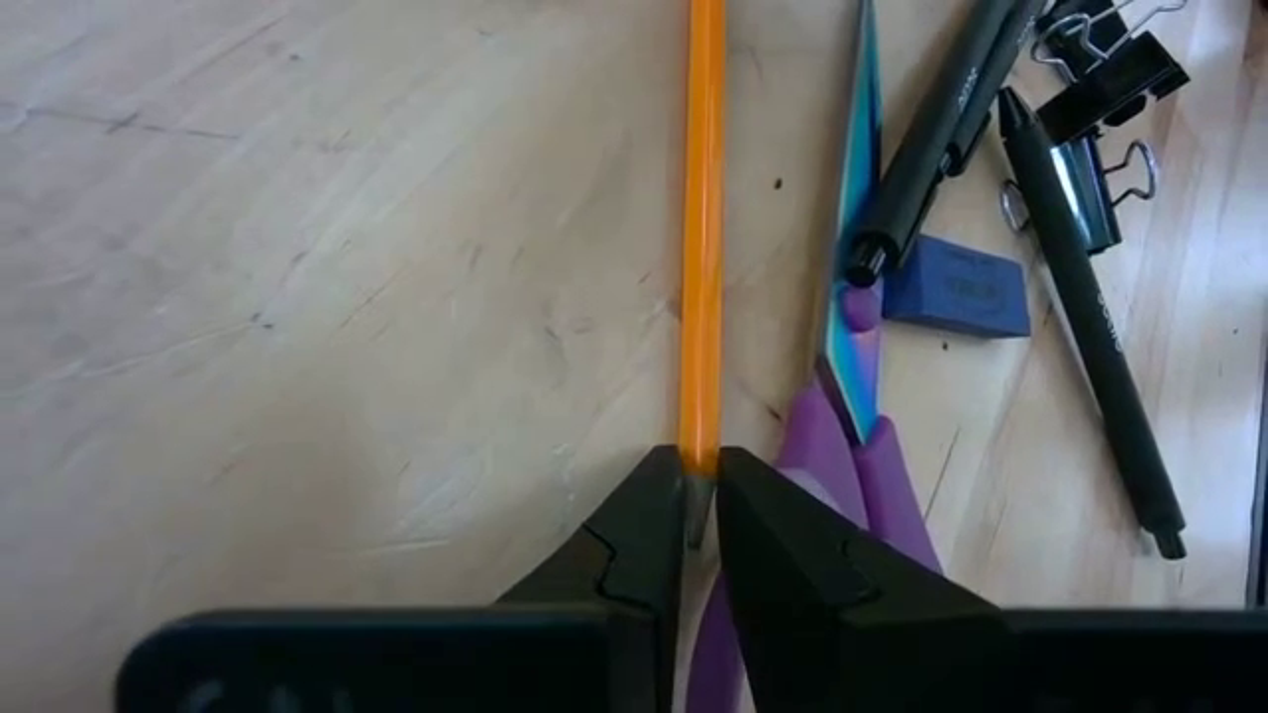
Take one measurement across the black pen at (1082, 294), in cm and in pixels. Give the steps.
Actual size ≈ 14.4 cm
Edges: (1011, 89), (1174, 556)
Size in the image = √((1174 − 1011)² + (556 − 89)²) = 495 px
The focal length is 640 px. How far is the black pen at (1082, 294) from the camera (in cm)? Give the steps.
Distance from the camera = focal length × actual size ÷ size in the image = 640 × 14.4 ÷ 495 = 18.6 cm
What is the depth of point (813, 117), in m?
0.15
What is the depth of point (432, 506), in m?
0.10
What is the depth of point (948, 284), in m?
0.15
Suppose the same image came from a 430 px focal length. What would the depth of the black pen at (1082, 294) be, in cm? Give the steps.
Distance from the camera = focal length × actual size ÷ size in the image = 430 × 14.4 ÷ 495 = 12.5 cm
